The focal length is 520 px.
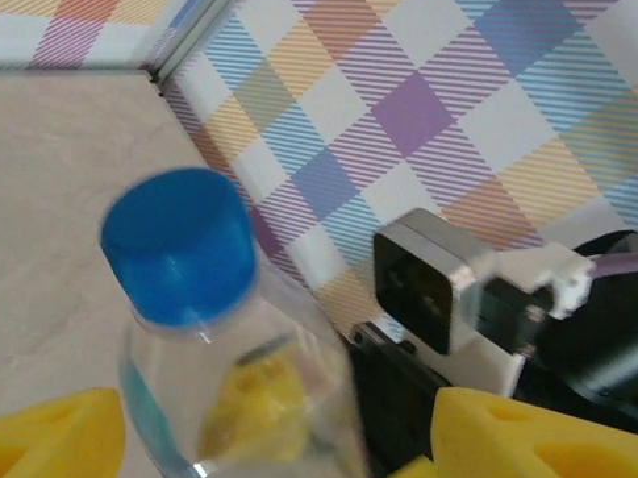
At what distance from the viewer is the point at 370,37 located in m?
0.724

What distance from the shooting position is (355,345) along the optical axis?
242 millimetres

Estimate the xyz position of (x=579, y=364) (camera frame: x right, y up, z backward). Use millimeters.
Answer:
(113, -54, -237)

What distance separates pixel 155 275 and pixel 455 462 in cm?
6.2

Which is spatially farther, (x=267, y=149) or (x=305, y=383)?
(x=267, y=149)

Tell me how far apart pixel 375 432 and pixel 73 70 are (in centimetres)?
72.1

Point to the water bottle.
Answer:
(244, 402)

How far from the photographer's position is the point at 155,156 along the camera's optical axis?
74.9cm

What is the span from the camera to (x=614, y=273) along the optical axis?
21.1cm

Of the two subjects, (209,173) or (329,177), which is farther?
(329,177)

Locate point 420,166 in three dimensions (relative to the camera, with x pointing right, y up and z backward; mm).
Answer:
(142, 103, -742)

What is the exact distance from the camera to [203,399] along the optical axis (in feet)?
0.389

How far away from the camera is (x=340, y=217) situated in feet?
2.693

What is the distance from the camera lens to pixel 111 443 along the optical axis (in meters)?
0.086

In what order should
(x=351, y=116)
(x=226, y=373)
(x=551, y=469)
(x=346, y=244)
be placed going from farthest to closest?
(x=346, y=244) → (x=351, y=116) → (x=226, y=373) → (x=551, y=469)

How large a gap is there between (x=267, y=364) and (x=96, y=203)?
1.891 feet

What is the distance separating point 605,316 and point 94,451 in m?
0.216

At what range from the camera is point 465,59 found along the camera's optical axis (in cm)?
67.7
